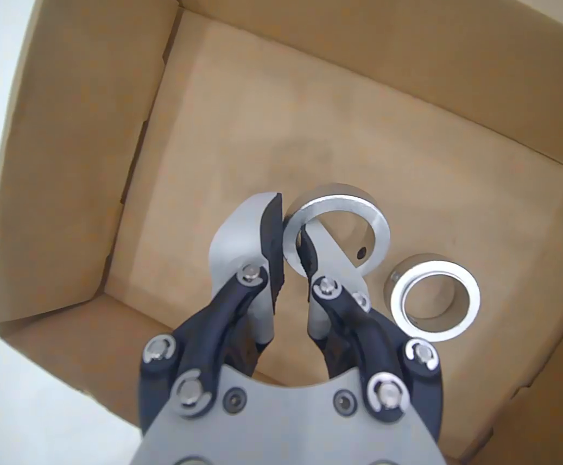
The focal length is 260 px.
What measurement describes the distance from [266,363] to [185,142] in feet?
0.52

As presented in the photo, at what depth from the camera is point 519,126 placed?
12.0 cm

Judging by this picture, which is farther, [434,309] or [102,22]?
[434,309]

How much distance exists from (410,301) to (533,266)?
0.241 feet

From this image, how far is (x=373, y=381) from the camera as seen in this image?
60mm

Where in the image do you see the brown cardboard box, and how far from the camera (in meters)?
(87,147), 0.139 meters

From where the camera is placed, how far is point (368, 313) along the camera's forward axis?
0.08 m

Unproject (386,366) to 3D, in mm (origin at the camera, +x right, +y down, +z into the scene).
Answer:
(26, 34, 65)

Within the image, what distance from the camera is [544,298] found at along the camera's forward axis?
143mm

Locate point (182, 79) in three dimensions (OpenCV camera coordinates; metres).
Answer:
(-0.061, -0.095, 0.154)

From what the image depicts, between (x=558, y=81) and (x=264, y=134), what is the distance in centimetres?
13.8

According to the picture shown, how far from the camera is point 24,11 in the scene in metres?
0.17

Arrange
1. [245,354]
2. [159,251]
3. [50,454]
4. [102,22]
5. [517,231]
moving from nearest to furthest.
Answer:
[245,354], [102,22], [517,231], [159,251], [50,454]

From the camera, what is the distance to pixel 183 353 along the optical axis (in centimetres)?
7.2

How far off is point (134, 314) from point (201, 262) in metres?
0.07

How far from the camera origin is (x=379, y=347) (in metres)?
0.07

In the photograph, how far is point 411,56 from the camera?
0.11m

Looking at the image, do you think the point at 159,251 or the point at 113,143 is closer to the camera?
the point at 113,143
